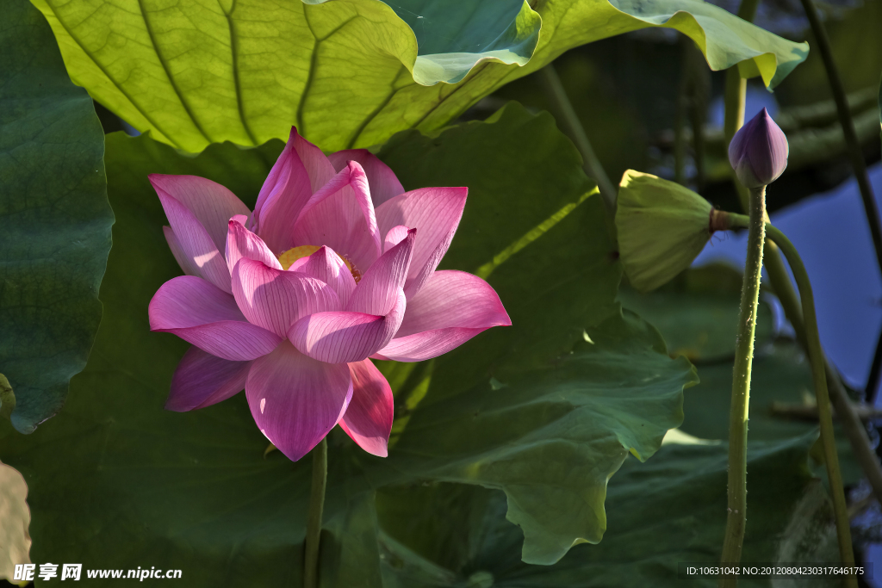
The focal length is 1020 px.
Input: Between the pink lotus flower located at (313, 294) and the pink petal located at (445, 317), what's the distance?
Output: Approximately 8.8 cm.
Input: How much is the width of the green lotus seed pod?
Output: Approximately 7.2 cm.
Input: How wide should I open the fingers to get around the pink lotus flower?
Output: Approximately 19.4 cm.
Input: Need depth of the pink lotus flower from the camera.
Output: Approximately 55.8 cm.
